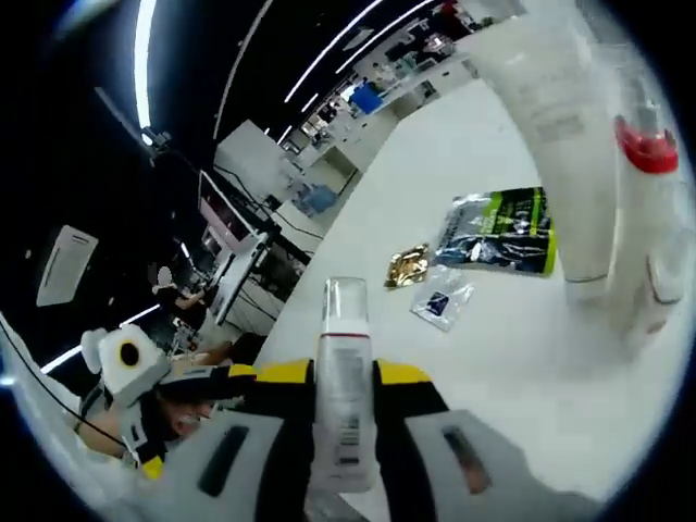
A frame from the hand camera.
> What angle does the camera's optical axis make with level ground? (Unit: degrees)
26
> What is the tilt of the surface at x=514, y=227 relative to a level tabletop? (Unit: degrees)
1
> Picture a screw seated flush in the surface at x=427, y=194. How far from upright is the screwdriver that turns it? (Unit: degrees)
0
